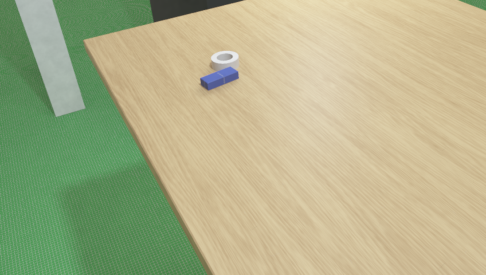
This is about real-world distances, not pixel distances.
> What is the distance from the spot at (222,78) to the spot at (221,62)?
Around 0.05 meters.
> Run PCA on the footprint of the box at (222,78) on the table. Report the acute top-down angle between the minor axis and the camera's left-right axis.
Around 58°.
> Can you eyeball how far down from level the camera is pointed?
Around 36°.
